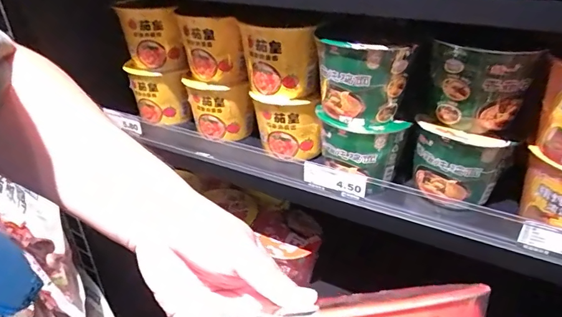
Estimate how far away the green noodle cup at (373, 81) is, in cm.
52.2
